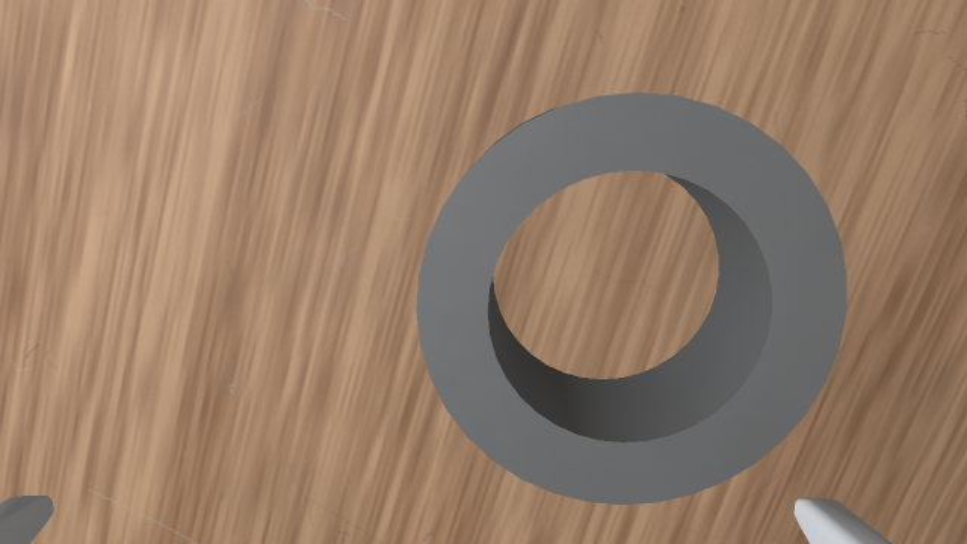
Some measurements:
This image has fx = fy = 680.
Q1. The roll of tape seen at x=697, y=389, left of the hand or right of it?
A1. Right

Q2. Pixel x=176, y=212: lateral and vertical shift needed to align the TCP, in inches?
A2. Left by 4 in; up by 1 in

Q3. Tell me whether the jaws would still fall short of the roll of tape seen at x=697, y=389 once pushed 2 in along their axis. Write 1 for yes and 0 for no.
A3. 1

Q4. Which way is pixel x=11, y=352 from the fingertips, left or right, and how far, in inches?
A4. Left by 6 in

